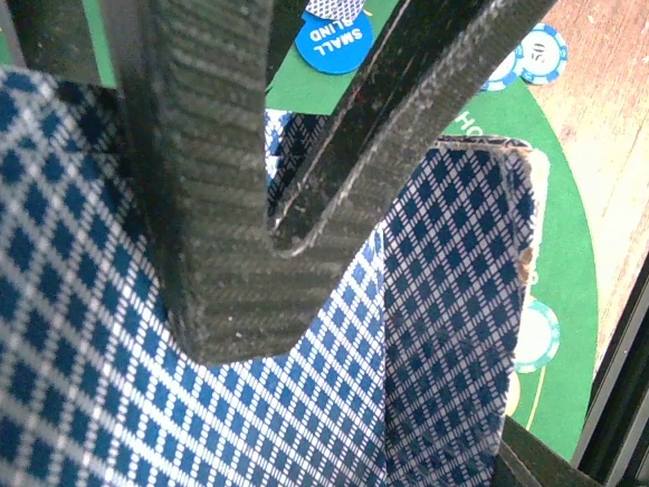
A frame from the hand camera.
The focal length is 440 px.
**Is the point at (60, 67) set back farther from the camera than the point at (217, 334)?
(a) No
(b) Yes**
(b) Yes

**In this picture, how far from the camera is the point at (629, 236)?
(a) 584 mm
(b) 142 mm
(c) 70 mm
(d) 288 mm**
(d) 288 mm

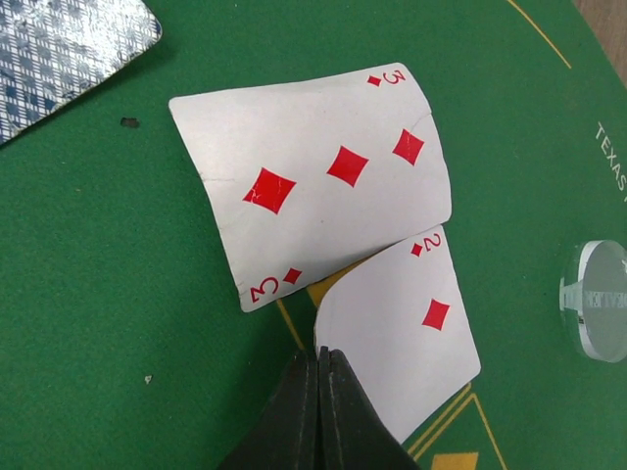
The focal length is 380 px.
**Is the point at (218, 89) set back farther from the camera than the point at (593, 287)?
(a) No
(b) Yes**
(a) No

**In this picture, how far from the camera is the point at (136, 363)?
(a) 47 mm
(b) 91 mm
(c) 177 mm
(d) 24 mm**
(b) 91 mm

